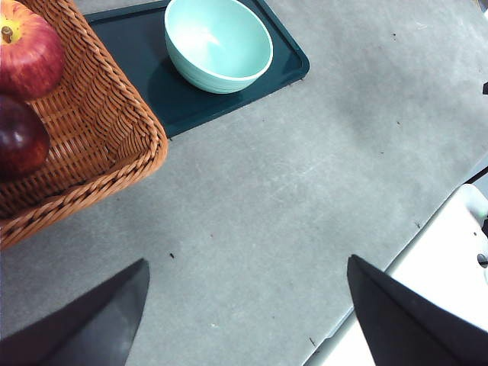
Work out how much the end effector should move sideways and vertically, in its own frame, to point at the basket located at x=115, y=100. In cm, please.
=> Left: 11.7 centimetres and up: 3.3 centimetres
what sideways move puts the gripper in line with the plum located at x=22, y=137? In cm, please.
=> Left: 16.3 centimetres
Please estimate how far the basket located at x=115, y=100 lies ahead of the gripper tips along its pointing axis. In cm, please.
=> 20.2 centimetres
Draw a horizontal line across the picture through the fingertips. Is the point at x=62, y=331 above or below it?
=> Below
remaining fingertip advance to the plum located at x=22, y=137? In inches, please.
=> 5.4 inches
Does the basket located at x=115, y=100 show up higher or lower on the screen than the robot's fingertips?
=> Higher
